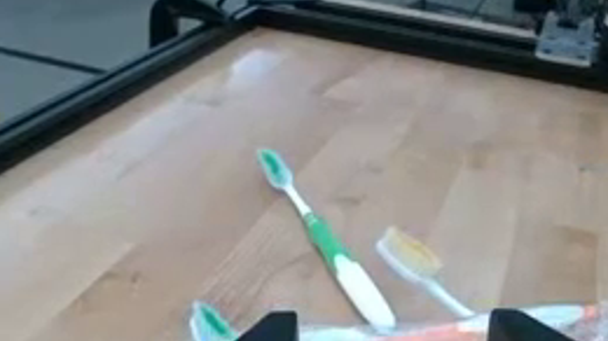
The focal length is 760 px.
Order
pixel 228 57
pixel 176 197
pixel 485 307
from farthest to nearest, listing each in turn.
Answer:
pixel 228 57, pixel 176 197, pixel 485 307

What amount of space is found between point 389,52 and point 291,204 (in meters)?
0.337

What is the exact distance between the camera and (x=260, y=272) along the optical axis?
0.390 meters

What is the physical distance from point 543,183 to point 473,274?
14.1 cm

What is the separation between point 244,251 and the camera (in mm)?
407

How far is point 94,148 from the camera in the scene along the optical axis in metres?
0.502

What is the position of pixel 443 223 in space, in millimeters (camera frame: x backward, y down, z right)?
(-453, 32, 84)

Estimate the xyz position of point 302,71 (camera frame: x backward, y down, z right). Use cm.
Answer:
(-68.0, -8.8, -0.1)

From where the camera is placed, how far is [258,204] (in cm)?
45.5

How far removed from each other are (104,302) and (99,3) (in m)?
3.865

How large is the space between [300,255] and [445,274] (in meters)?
0.078

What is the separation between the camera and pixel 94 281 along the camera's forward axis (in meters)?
0.370

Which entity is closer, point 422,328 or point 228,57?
point 422,328

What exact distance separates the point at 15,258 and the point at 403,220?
217 millimetres

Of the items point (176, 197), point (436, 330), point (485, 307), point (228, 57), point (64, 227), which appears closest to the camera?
point (436, 330)

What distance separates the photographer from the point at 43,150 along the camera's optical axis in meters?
0.496

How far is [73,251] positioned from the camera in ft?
1.293

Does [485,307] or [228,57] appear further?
[228,57]

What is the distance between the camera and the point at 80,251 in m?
0.395

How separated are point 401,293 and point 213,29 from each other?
1.363 feet

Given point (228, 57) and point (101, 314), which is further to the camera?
point (228, 57)

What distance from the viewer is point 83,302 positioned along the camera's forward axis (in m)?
0.356

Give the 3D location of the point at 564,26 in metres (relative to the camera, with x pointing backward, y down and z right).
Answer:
(-0.776, -0.147, 0.267)
